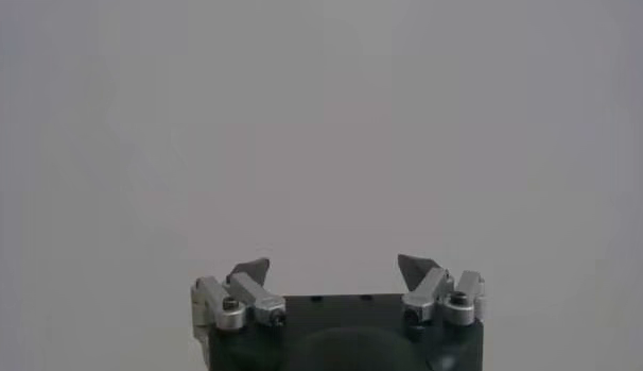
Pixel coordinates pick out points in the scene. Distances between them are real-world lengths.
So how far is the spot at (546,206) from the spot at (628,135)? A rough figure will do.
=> The distance separating the spot at (546,206) and the spot at (628,135) is roughly 13 centimetres.
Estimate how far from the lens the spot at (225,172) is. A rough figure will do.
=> Relative to the camera, the spot at (225,172) sits at a depth of 45 centimetres.
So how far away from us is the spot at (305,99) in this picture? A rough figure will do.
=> The camera sees the spot at (305,99) at a depth of 45 centimetres.
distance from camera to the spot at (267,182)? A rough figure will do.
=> The range from the camera to the spot at (267,182) is 43 centimetres.
